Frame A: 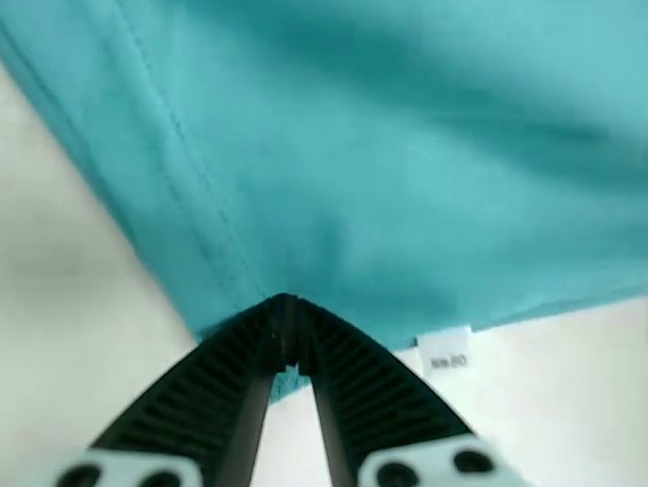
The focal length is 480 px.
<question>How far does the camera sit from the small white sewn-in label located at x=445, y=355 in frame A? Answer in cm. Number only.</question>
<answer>13.3</answer>
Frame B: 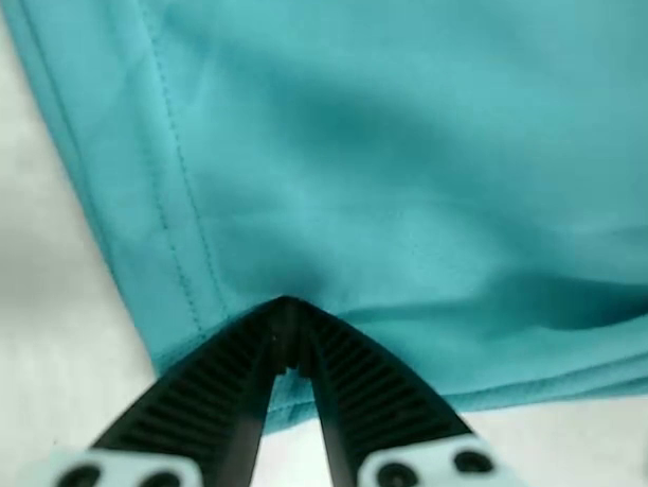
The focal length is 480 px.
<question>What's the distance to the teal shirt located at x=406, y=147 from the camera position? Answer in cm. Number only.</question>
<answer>10.8</answer>
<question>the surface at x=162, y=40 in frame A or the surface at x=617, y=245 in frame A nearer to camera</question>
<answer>surface at x=162, y=40 in frame A</answer>
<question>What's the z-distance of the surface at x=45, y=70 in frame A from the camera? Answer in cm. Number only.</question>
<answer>9.7</answer>
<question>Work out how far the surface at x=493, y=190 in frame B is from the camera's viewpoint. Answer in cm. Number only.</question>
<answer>11.3</answer>
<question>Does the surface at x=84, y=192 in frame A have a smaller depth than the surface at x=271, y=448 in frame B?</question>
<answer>Yes</answer>
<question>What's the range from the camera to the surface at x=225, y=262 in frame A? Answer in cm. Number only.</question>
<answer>11.8</answer>
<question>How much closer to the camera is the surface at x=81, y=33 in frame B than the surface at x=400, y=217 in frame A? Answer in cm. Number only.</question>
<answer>2.6</answer>
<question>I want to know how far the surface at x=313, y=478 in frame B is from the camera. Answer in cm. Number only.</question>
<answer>13.9</answer>
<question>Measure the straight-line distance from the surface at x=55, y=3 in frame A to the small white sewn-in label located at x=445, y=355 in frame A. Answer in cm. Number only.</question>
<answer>12.2</answer>
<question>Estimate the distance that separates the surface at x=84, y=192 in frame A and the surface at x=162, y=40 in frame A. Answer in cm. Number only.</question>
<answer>3.9</answer>
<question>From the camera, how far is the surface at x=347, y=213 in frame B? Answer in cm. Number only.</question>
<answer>11.2</answer>
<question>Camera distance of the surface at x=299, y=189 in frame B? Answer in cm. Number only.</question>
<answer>10.9</answer>
